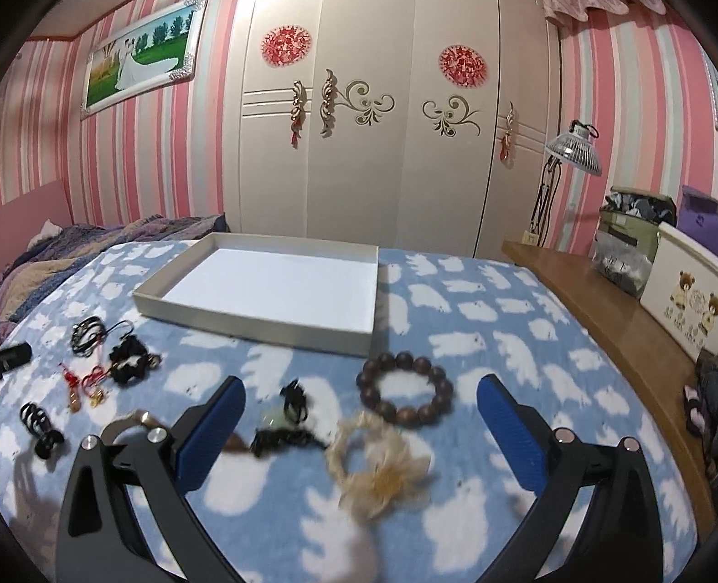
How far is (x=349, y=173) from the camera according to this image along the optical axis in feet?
3.647

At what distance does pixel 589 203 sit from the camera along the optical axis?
0.892 meters

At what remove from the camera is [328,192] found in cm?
115.1

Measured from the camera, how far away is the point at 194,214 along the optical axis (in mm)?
1728

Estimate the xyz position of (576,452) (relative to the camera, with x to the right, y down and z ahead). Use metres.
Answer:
(0.061, 0.045, 0.050)

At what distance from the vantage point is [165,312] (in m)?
0.295

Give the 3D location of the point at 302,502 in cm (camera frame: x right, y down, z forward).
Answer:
(-4.0, 14.9, 15.5)

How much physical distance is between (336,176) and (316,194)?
0.117m

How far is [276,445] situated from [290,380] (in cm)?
7.6

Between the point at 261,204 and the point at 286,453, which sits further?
the point at 261,204

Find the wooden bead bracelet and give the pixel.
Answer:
(405, 389)

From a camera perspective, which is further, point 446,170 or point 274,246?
point 446,170

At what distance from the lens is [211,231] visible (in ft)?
3.812

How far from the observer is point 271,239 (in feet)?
1.600

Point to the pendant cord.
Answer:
(286, 437)

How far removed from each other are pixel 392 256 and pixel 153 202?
2068 millimetres

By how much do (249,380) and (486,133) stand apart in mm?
1273

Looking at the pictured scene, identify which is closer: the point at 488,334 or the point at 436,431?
the point at 436,431

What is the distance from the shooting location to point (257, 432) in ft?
0.625
